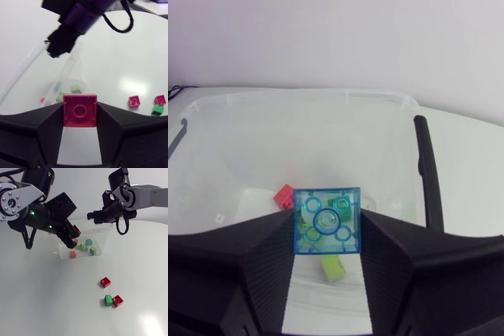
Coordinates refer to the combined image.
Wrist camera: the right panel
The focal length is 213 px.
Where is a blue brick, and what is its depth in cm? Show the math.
Location: (326, 221)
Edges: (326, 188), (326, 254)
Size in the image = 254 - 188 = 66 px
Physical size: about 3.1 cm
Distance = focal length * physical size / size in the image = 213 * 3.1 / 66 = 10.0 cm
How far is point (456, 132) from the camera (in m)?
0.389
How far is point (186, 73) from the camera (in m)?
0.618
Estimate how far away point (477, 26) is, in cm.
26.8
